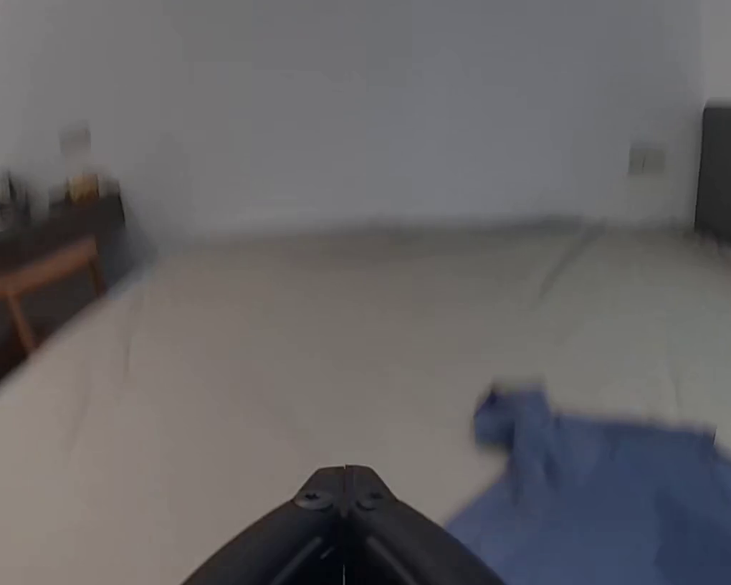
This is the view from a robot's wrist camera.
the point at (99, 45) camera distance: 1132 mm
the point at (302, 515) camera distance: 85 mm
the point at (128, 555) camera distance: 321 mm
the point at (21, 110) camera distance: 1220 mm
